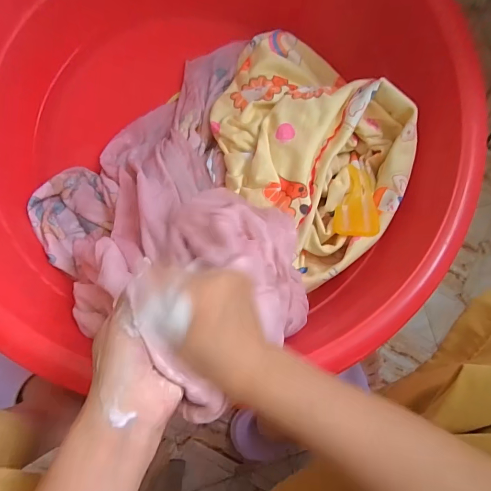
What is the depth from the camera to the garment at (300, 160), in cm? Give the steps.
Edge pixels: (408, 97), (306, 290)
True span across the view ≈ 31.3 cm
Span in pixels = sqrt((408 - 306)^2 + (290 - 97)^2) = 218 px
Focal length ≈ 380 px
Depth = focal length * true span / span in pixels = 380 * 31.3 / 218 = 54.6 cm
